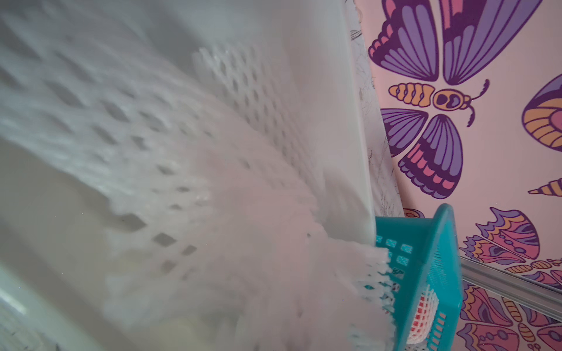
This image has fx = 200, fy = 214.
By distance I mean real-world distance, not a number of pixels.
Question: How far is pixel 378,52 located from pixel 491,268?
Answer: Around 487 mm

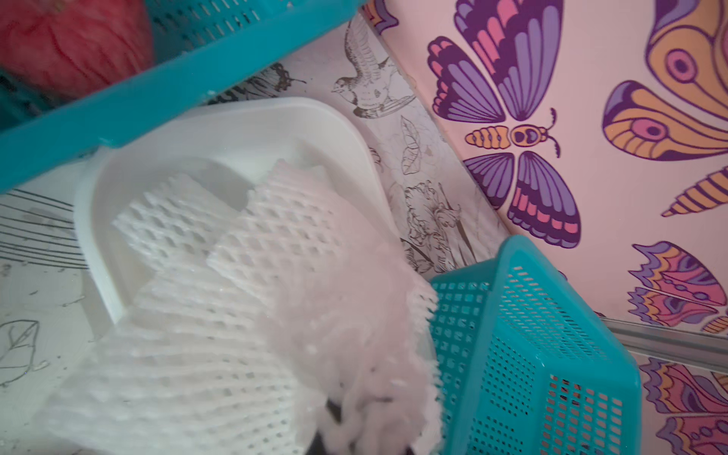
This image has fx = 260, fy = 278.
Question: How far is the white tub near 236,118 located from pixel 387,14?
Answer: Around 250 mm

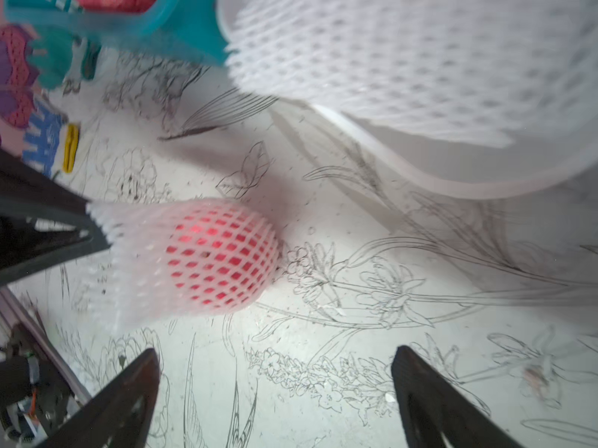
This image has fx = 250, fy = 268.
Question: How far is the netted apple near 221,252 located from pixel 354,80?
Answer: Around 117 mm

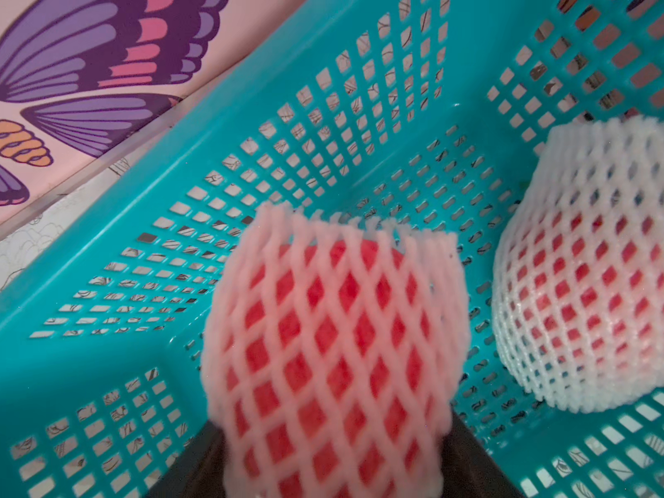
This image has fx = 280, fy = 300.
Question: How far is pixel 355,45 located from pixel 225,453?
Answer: Around 136 mm

